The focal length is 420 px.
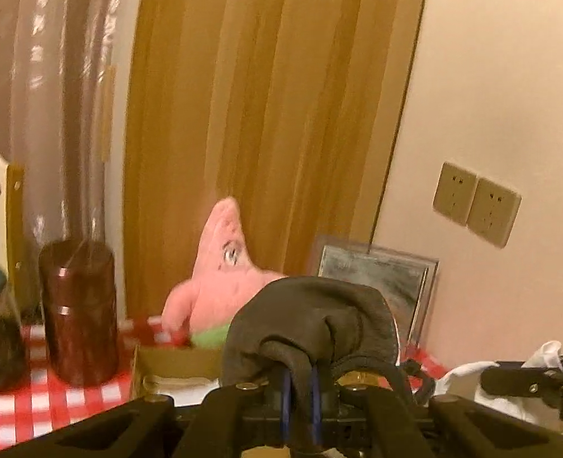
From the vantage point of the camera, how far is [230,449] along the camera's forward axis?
0.229 ft

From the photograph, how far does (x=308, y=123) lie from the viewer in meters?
0.70

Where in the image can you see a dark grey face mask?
(310, 321)

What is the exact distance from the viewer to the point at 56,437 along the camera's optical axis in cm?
6.7

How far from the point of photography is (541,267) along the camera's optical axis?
1.691 feet

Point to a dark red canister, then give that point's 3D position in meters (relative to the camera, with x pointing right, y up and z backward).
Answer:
(78,315), at (-0.265, -0.107, -0.489)

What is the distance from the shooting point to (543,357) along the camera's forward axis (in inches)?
8.11

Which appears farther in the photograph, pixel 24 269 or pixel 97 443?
pixel 24 269

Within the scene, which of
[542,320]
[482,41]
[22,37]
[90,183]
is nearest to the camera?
[542,320]

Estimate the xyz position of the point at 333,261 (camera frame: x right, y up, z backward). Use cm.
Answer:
(8.8, -5.4, -70.2)

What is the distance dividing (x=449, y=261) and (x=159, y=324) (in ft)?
1.70

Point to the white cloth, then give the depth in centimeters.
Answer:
[545,354], 20.7 centimeters

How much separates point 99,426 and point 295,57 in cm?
65.1

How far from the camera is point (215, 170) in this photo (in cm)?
66.2

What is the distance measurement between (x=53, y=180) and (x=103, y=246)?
946 millimetres

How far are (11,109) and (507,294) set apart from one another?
1.49 meters

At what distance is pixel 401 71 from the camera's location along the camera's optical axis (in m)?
0.73

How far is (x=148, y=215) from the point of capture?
0.64 m

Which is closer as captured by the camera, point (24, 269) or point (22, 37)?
point (24, 269)

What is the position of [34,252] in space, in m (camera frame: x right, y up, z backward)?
(-0.913, -0.067, -1.345)
